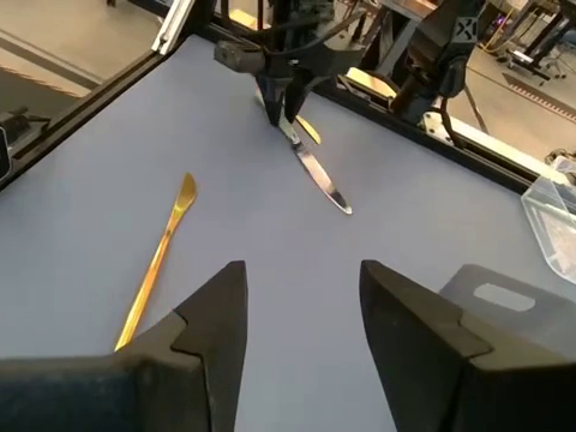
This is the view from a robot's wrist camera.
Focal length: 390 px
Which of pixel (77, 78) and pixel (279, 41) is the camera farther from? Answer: pixel (77, 78)
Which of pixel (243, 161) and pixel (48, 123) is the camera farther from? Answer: pixel (243, 161)
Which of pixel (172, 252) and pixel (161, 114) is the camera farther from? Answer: pixel (161, 114)
